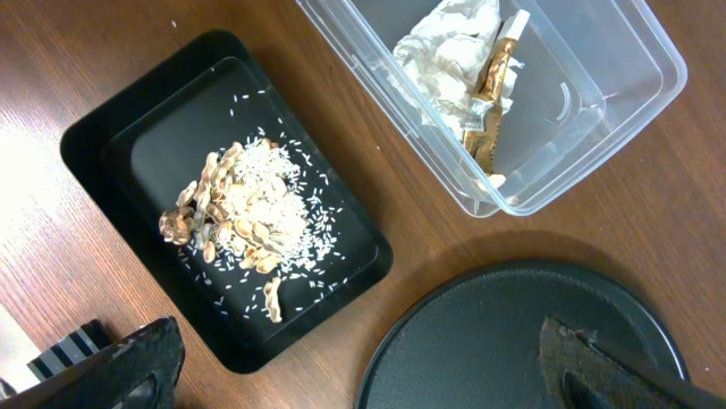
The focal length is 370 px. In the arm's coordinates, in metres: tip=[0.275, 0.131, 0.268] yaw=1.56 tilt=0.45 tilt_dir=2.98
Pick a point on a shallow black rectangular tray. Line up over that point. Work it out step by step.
Shallow black rectangular tray: at (137, 147)
Where the gripper would land: (339, 236)
Gap right in the picture ≈ -0.199 m
Gap up in the picture ≈ 0.085 m
Picture right, in the arm's axes = (cos(yaw), sin(yaw)) = (cos(1.56), sin(1.56)) = (0.011, 1.000)
Picture up, in the arm's axes = (-sin(yaw), cos(yaw)) = (-1.000, 0.011)
Move = gap right × picture right + gap up × picture up = -0.199 × (0.011, 1.000) + 0.085 × (-1.000, 0.011) = (-0.087, -0.198) m
New position = tip + move = (0.275, 0.131) + (-0.087, -0.198) = (0.188, -0.067) m
Length of the move = √((-0.087)² + (-0.198)²) = 0.216 m
Lined up before the move (within 0.02 m)? 0.216 ≥ 0.02, so no
